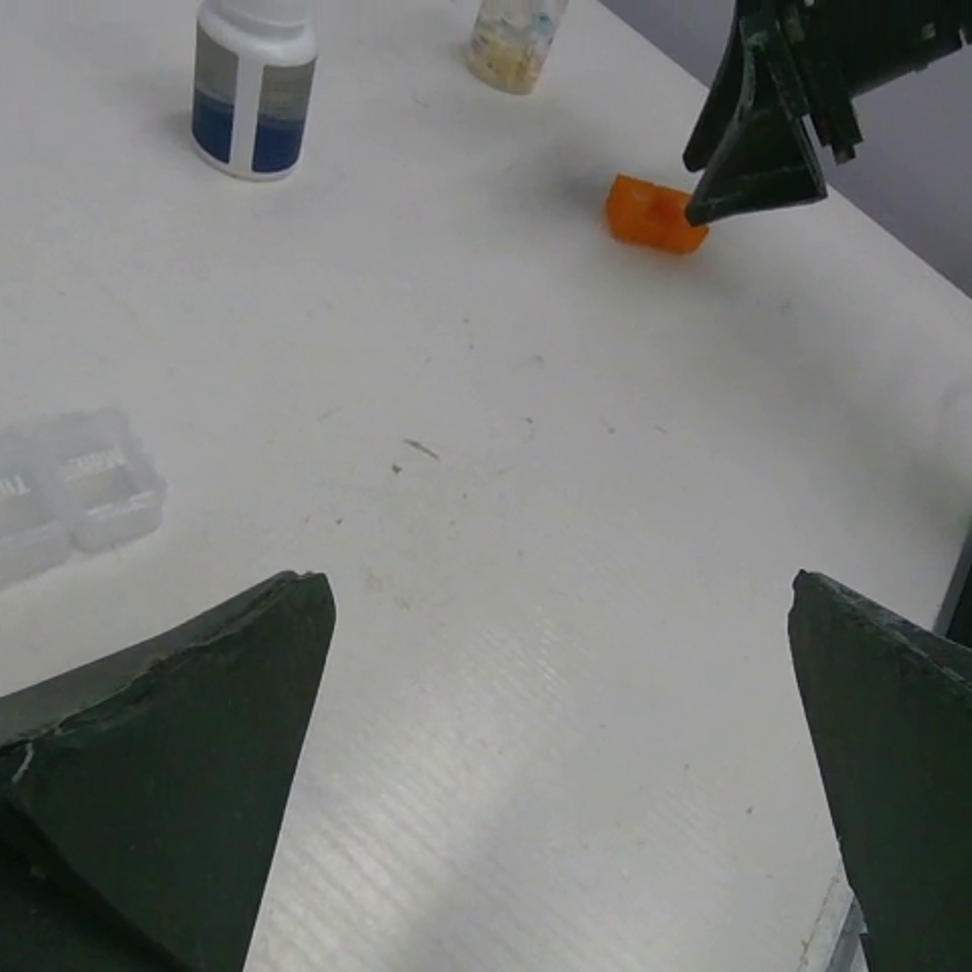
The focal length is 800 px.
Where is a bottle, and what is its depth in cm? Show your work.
Location: (258, 49)
Edges: (196, 85), (309, 91)
Span in pixels = √((309 - 196)² + (91 - 85)²) = 113 px
True span ≈ 4.9 cm
Distance = focal length × true span / span in pixels = 800 × 4.9 / 113 = 34.7 cm
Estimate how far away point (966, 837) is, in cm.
8.2
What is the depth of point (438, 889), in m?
0.241
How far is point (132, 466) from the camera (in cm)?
25.5
